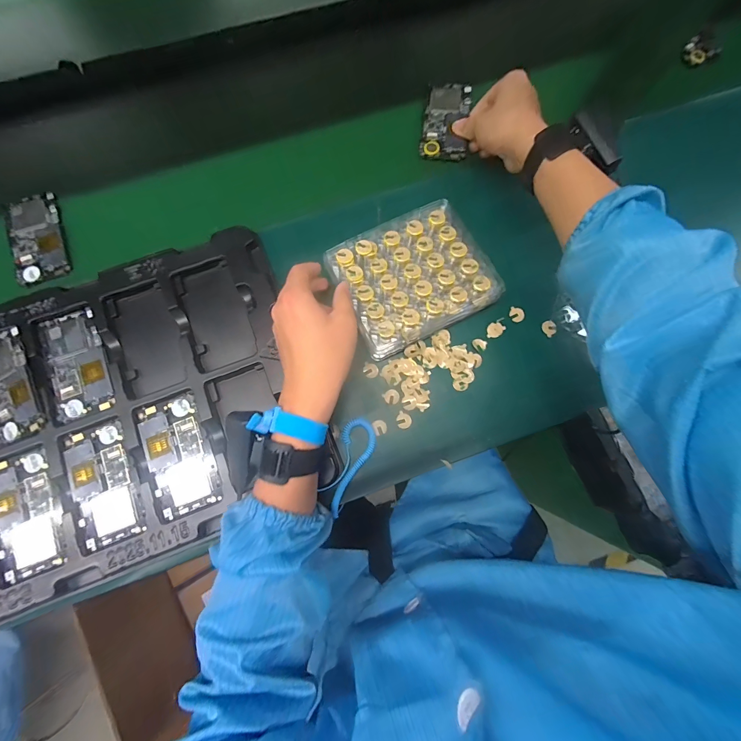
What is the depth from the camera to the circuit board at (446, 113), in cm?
47.7
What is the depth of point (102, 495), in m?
0.363
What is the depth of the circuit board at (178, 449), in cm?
37.3
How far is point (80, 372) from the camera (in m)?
0.381
